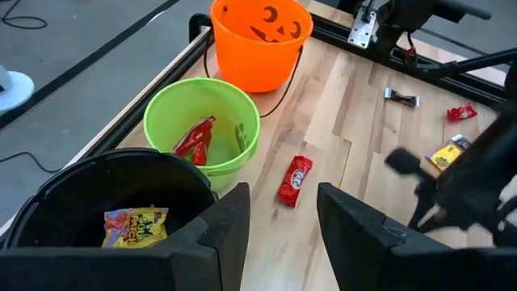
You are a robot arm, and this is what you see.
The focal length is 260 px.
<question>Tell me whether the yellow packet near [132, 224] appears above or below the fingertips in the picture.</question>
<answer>In the picture, the yellow packet near [132, 224] is below the fingertips.</answer>
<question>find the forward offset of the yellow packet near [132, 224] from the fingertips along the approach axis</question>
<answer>Roughly 17.6 cm.</answer>
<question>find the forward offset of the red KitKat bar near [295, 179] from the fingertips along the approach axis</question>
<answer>Roughly 28.1 cm.</answer>
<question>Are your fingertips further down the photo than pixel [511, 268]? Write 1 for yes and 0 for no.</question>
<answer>0.</answer>
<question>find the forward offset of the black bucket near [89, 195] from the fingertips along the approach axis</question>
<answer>Roughly 15.4 cm.</answer>
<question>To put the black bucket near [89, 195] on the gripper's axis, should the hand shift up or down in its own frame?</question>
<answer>It's down.</answer>
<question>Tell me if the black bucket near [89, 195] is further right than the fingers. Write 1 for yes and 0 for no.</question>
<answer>0</answer>
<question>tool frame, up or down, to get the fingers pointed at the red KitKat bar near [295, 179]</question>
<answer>The gripper should go down.</answer>
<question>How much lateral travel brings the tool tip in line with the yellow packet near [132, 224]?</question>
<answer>Probably 17.1 cm left.</answer>
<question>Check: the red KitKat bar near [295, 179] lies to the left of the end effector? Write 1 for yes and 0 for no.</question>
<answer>0</answer>
